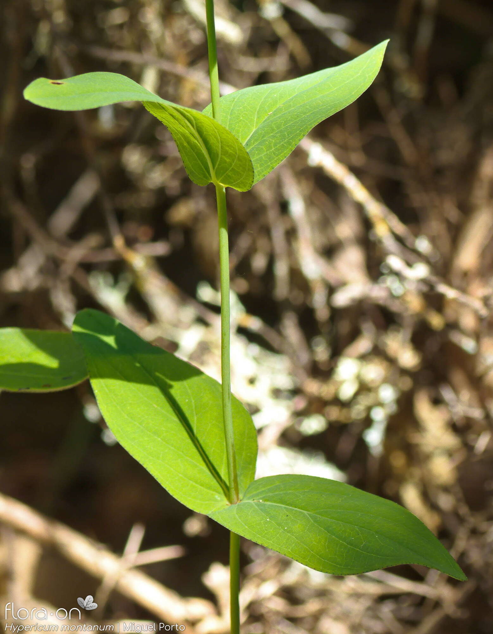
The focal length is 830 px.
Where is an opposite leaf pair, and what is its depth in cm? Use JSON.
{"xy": [239, 123], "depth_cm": 16.2}
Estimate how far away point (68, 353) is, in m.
0.19
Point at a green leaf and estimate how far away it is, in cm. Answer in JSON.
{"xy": [334, 527], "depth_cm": 15.2}
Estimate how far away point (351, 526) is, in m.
0.15
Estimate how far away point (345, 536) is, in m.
0.15
